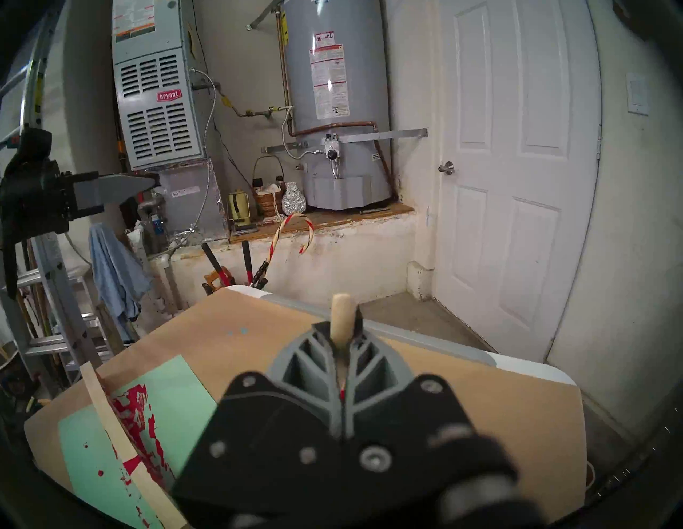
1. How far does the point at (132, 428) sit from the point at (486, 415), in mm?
415 millimetres.
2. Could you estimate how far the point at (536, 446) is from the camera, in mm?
213 millimetres.
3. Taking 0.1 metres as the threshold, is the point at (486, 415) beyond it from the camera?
Yes.
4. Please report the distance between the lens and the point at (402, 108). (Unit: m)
1.52 metres.
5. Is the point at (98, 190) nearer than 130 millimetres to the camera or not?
No.
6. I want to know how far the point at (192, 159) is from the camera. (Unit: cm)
118 centimetres.
